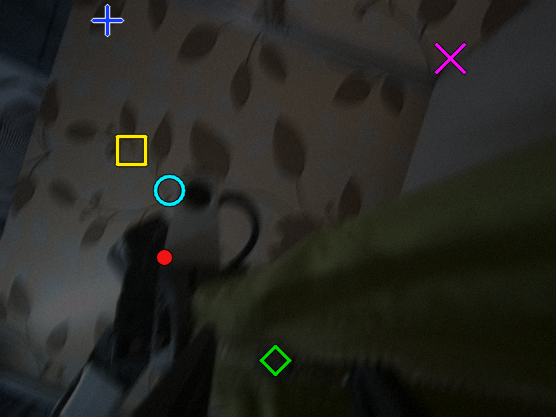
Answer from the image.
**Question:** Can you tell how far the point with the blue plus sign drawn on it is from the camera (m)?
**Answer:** 0.609

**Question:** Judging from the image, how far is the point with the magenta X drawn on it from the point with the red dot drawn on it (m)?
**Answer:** 0.655

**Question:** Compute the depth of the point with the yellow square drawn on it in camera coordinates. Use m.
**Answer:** 0.616

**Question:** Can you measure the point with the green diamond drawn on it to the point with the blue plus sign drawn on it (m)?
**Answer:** 0.859

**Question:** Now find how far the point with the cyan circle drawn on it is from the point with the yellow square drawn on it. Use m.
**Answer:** 0.142

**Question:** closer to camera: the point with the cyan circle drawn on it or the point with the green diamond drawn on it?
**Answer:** point with the green diamond drawn on it

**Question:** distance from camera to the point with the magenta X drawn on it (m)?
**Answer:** 0.497

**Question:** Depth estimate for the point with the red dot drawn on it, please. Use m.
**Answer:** 0.202

